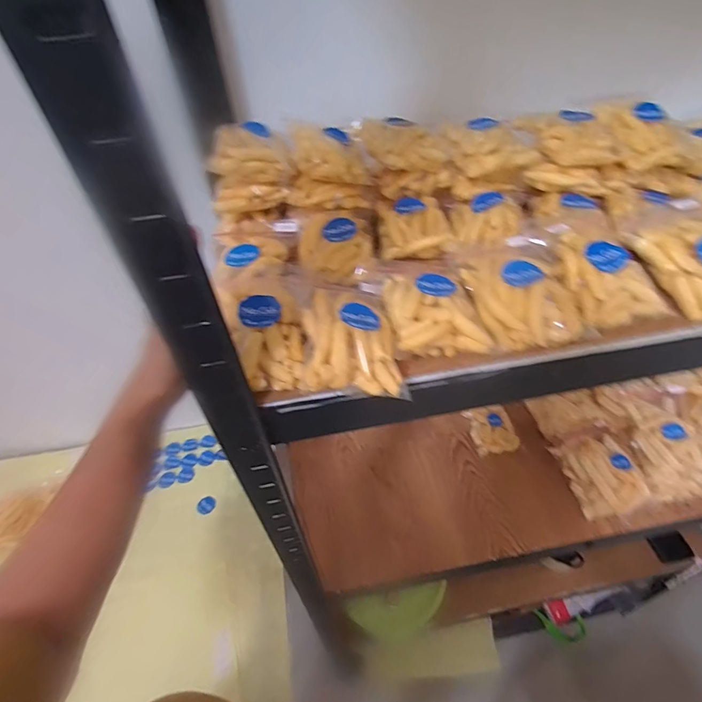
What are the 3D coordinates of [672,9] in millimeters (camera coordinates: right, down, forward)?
(358, -380, 460)

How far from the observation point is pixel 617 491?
57.3cm

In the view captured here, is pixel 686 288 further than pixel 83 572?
No

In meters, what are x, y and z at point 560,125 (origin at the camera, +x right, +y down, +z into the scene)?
(0.182, -0.196, 0.359)

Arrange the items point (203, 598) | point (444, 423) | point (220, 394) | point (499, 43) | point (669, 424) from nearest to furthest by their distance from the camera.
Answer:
point (220, 394) → point (499, 43) → point (203, 598) → point (669, 424) → point (444, 423)

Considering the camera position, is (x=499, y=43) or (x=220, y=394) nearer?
(x=220, y=394)

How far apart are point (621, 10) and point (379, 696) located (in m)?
1.413

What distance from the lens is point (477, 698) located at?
1.026 metres

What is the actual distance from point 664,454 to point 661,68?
0.491m

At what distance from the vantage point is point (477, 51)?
19.03 inches

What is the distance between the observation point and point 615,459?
595 mm

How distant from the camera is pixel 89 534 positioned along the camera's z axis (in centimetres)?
34.1

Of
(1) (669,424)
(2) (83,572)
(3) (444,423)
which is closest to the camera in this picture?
(2) (83,572)

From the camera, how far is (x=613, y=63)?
0.499m

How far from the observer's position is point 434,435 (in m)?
0.737

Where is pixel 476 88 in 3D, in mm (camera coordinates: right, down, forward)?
(155, -322, 508)

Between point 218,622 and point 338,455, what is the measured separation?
291mm

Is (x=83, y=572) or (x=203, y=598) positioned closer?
(x=83, y=572)

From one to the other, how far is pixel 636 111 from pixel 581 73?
19.2cm

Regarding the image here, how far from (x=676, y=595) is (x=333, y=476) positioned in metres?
1.083

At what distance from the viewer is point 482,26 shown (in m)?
0.469

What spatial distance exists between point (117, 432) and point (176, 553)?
1.087 feet

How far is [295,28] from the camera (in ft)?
1.305
